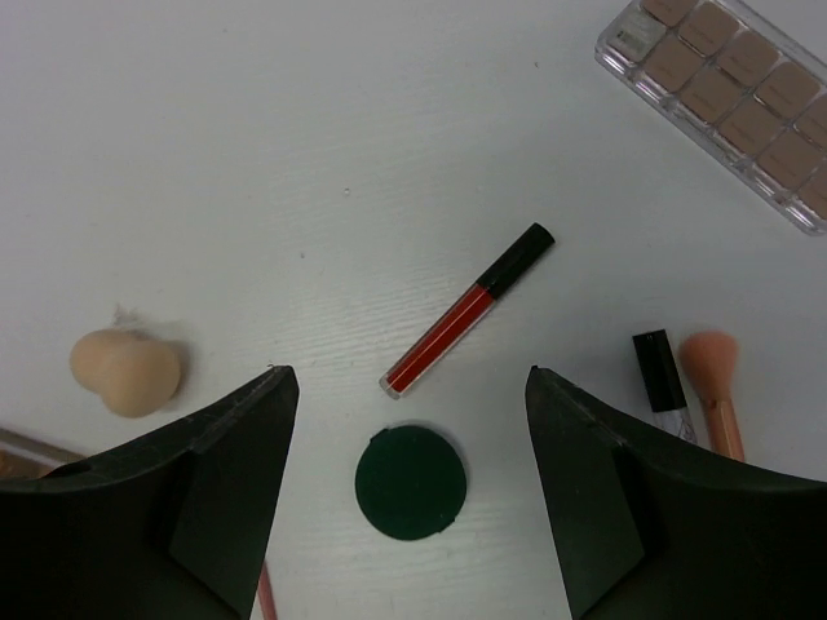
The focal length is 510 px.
**Question:** Where does the red lip gloss sit, left or right, with respect to the gripper?
**Answer:** right

**Question:** What is the separation between the fingertips and the peach-tipped brush? [inches] Roughly is fine. Number only.
**Answer:** 6

**Question:** Give the along-axis distance from the fingertip plane to the red lip gloss. [inches] Roughly is fine. Number only.
**Answer:** 3

**Question:** Do you know how far the fingertips are from the dark-green compact? [inches] Roughly is fine. Number only.
**Answer:** 4

